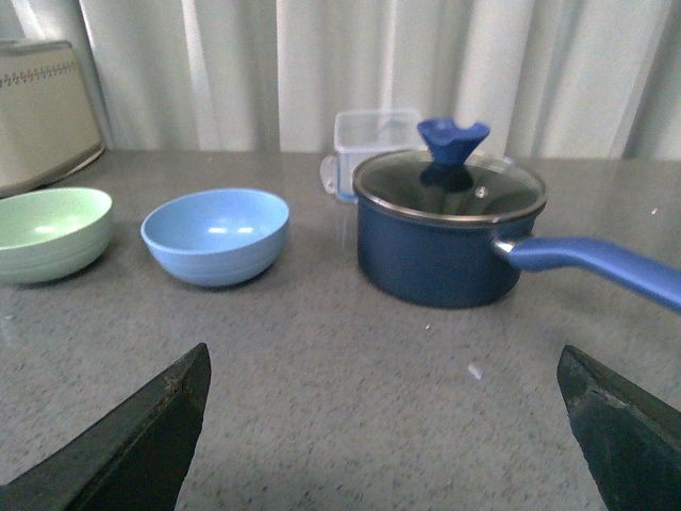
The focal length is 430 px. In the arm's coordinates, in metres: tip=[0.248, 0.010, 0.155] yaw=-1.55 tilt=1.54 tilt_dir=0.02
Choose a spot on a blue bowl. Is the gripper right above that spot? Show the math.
Blue bowl: pixel (214, 238)
Where the gripper would land: below the image
Error right in the image ≈ -0.148 m
Error up in the image ≈ 0.313 m
Image right, in the arm's axes = (cos(yaw), sin(yaw)) = (cos(-1.55), sin(-1.55)) = (0.021, -1.000)
Image up, in the arm's axes = (-sin(yaw), cos(yaw)) = (1.000, 0.021)
Move = error right * image right + error up * image up = -0.148 * (0.021, -1.000) + 0.313 * (1.000, 0.021) = (0.310, 0.155) m
Target = tip + move = (0.248, 0.010) + (0.310, 0.155) = (0.558, 0.165) m
Distance to move = sqrt(0.310^2 + 0.155^2) = 0.347 m
Lined up (within 0.02 m)? 0.347 >= 0.02, so no
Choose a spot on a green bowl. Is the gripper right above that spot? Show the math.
Green bowl: pixel (48, 252)
Where the gripper would land: below the image
Error right in the image ≈ -0.273 m
Error up in the image ≈ 0.246 m
Image right, in the arm's axes = (cos(yaw), sin(yaw)) = (cos(-1.55), sin(-1.55)) = (0.021, -1.000)
Image up, in the arm's axes = (-sin(yaw), cos(yaw)) = (1.000, 0.021)
Move = error right * image right + error up * image up = -0.273 * (0.021, -1.000) + 0.246 * (1.000, 0.021) = (0.240, 0.278) m
Target = tip + move = (0.248, 0.010) + (0.240, 0.278) = (0.488, 0.288) m
Distance to move = sqrt(0.240^2 + 0.278^2) = 0.367 m
Lined up (within 0.02 m)? 0.367 >= 0.02, so no
